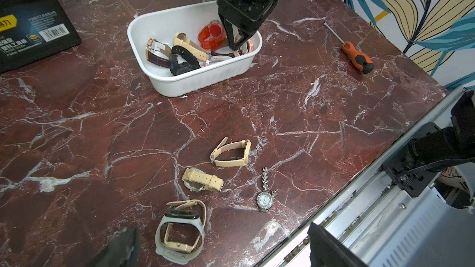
Suppose a robot must pull the white storage box @ (158, 25), not push it, so it lines up with the image centre. Which side of the white storage box @ (158, 25) should the gripper hold, right or left?

Right.

Ranked by vertical place in the image, with rank 1 nearest the top edge, which of the beige-strapped watch @ (181, 40) or the cream-strapped watch @ (244, 143) has the higher-numbered rank?

The cream-strapped watch.

Rejecting the object shown higher in the frame, which of the beige-strapped watch @ (181, 40) or the cream-strapped watch @ (244, 143) would be chosen?

The cream-strapped watch.

